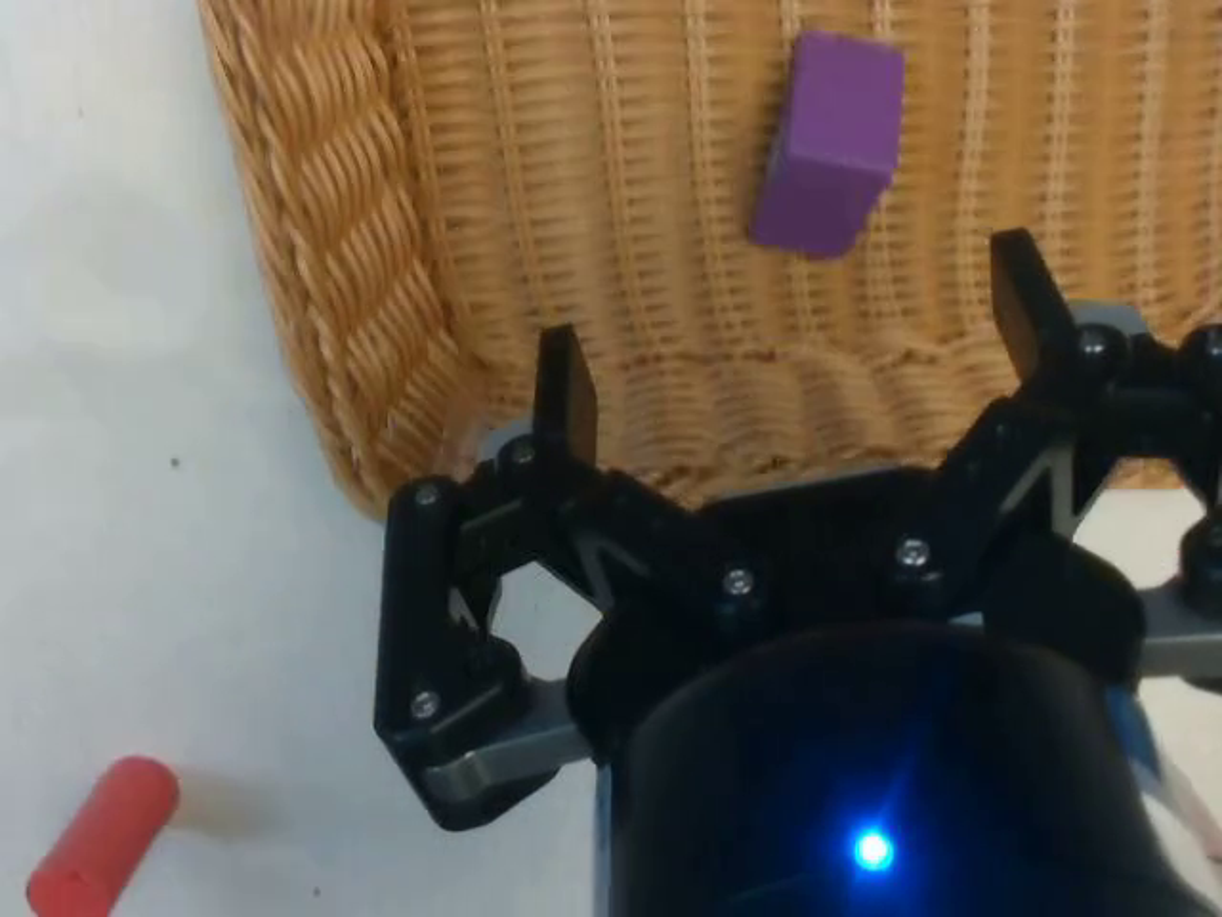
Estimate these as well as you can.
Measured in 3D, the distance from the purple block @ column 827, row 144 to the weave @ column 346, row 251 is 12.8 centimeters.
